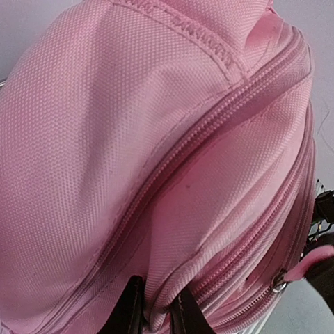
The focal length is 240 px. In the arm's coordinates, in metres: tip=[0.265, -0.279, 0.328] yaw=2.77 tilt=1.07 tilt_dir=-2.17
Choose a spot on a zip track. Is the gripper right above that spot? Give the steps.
Zip track: at (221, 117)
Spot straight below the gripper: (160, 282)
Gap right in the image ~ 0.000 m
Gap up in the image ~ 0.048 m
Image right, in the arm's axes = (cos(yaw), sin(yaw)) = (cos(2.77), sin(2.77)) = (-0.932, 0.363)
Image up, in the arm's axes = (-sin(yaw), cos(yaw)) = (-0.363, -0.932)
Move = gap right * image right + gap up * image up = 0.000 * (-0.932, 0.363) + 0.048 * (-0.363, -0.932) = (-0.017, -0.045) m
Target = tip + move = (0.265, -0.279) + (-0.017, -0.045) = (0.248, -0.324) m
Distance to move = sqrt((-0.017)**2 + (-0.045)**2) = 0.048 m
Lined up (within 0.02 m)? 0.048 >= 0.02, so no
